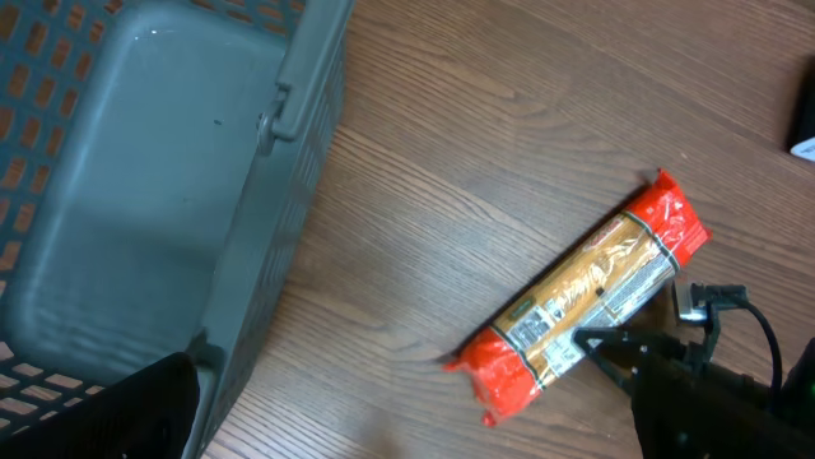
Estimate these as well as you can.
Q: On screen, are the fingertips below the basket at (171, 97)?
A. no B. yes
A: B
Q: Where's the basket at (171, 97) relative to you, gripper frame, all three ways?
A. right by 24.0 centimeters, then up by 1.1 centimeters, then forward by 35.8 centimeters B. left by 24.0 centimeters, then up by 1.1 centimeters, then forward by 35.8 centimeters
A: B
